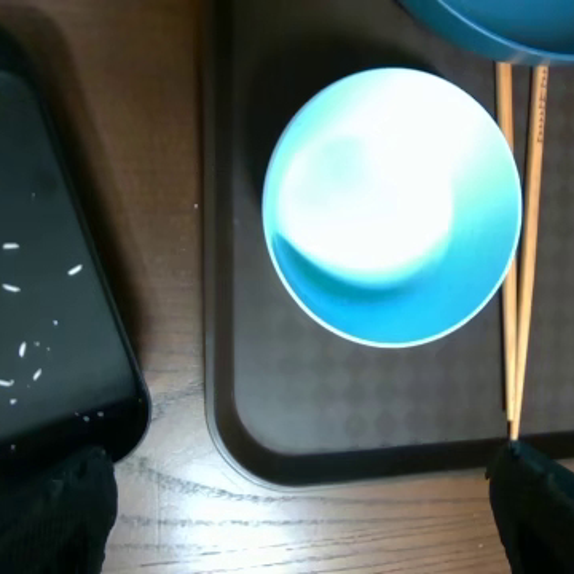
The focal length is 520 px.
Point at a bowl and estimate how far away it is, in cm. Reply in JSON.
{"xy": [393, 190], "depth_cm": 26.8}
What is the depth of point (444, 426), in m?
0.291
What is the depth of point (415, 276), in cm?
27.3
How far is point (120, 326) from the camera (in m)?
0.242
